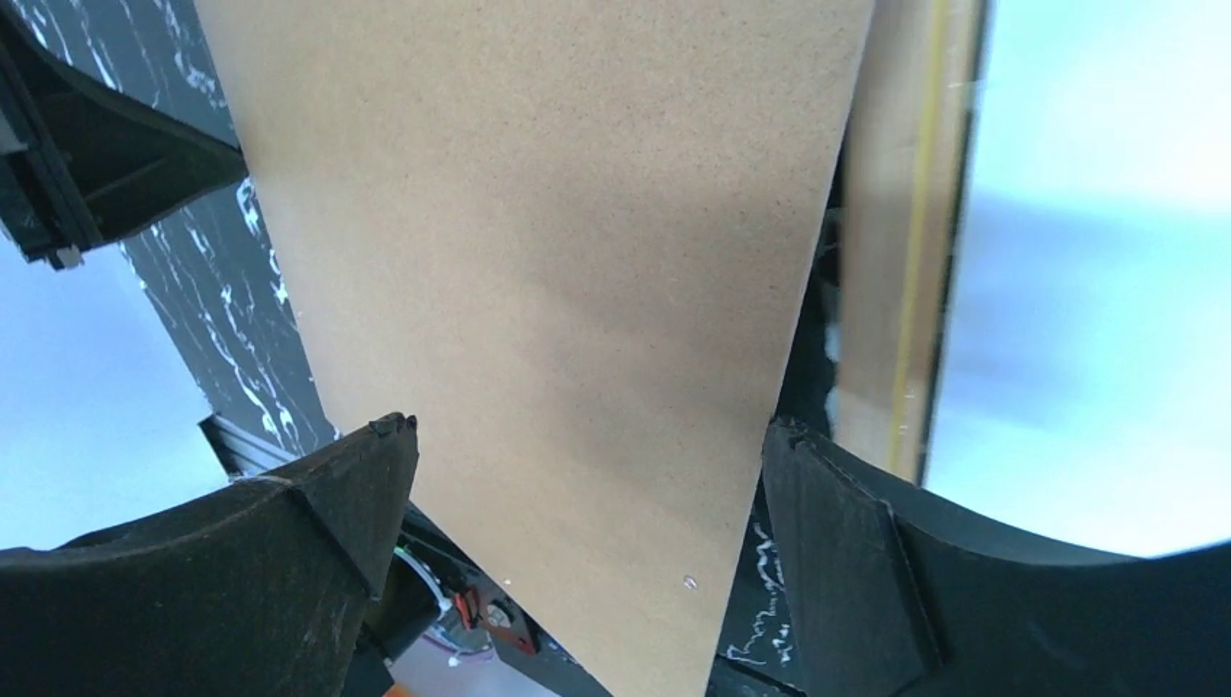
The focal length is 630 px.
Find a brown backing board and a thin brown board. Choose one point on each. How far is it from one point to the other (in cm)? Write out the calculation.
Brown backing board: pixel (540, 166), depth ≈ 18.9 cm
Thin brown board: pixel (916, 71), depth ≈ 13.1 cm
Gap in the image plane ≈ 8.6 cm
Depth gap = 18.9 − 13.1 = 5.8 cm
Straight-line distance = √(gap in the image plane² + depth gap²) = √(8.6² + 5.8²) = 10.4 cm
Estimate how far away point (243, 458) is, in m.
0.602
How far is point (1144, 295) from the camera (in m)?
0.127
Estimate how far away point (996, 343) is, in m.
0.146
